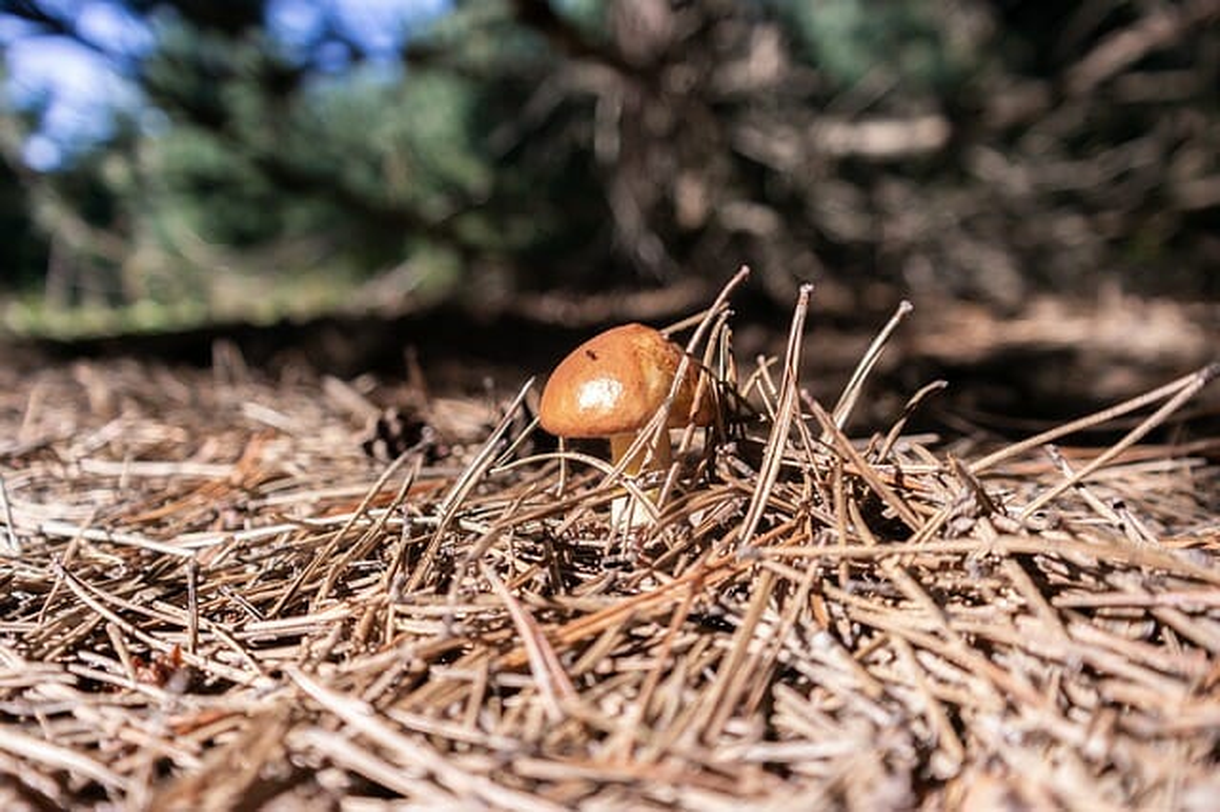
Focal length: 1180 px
Measured point to point, the small mushroom at (624, 393) and the mushroom stem at (637, 471) are 4 cm apart.
The distance from the camera to the small mushroom at (624, 393) is 25 cm.
The small mushroom at (624, 393) measures 4 cm across.
The mushroom stem lies at roughly 28 cm from the camera.
